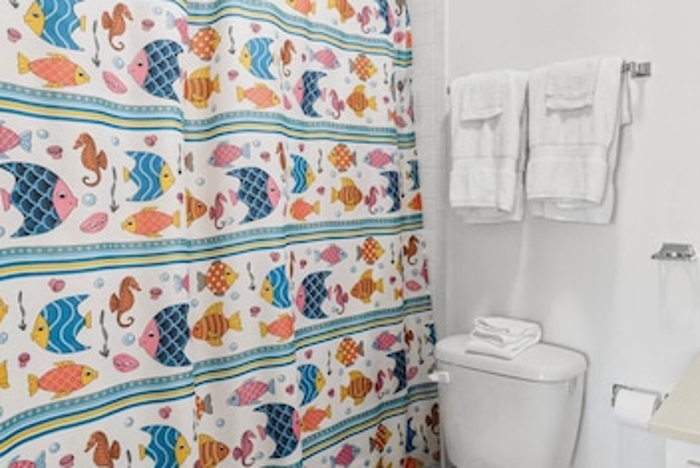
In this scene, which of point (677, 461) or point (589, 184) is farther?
point (589, 184)

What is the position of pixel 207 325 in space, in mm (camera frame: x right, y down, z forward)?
(-318, 212, 1390)

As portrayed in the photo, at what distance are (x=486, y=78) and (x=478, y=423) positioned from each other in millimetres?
1016

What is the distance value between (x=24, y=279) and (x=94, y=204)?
18 centimetres

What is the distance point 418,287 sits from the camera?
1.88 m

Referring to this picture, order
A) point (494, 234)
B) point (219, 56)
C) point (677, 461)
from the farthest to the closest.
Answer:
point (494, 234)
point (219, 56)
point (677, 461)

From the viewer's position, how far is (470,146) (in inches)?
62.9

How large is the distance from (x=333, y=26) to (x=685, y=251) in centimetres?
120

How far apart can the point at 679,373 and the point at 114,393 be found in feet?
4.39

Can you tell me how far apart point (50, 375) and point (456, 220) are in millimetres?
1165

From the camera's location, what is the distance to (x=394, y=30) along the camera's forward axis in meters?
1.82

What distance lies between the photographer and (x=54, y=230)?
3.74 feet

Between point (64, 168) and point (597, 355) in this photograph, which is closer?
point (64, 168)

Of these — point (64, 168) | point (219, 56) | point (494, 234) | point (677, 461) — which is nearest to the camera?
point (677, 461)

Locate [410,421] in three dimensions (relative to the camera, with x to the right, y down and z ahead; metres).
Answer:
(0.23, 0.64, 1.88)

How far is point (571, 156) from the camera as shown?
1.38 m

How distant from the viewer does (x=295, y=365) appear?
1.48m

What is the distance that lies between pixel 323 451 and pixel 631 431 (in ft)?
2.90

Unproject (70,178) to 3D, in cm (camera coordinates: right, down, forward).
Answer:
(-51, -11, 115)

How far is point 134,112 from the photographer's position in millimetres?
1222

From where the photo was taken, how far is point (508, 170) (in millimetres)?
1513

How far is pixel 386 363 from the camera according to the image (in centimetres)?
180
